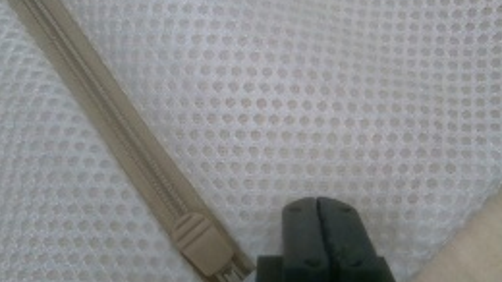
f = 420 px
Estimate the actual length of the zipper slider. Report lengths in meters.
0.016
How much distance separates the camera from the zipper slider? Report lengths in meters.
0.099
